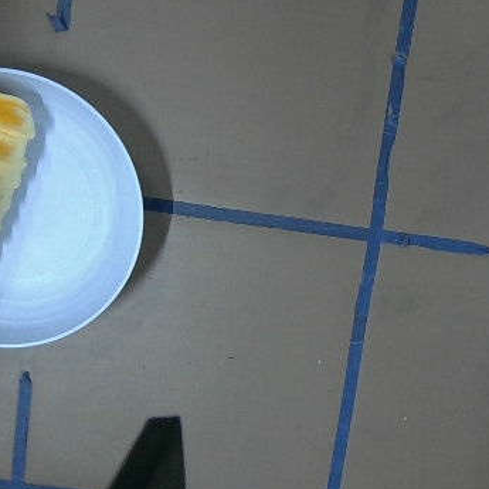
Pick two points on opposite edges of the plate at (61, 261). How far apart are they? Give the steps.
Physical size ≈ 20.1 cm
Edge pixels: (8, 68), (8, 346)
Size in the image = 346 - 68 = 278 px
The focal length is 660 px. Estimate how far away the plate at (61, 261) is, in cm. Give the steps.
Depth = focal length · physical size / size in the image = 660 · 20.1 / 278 = 47.7 cm
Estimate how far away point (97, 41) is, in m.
0.477
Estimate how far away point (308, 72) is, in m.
0.482
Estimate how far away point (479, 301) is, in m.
0.505
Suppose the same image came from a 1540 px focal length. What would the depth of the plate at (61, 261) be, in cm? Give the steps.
Depth = focal length · physical size / size in the image = 1540 · 20.1 / 278 = 111.3 cm
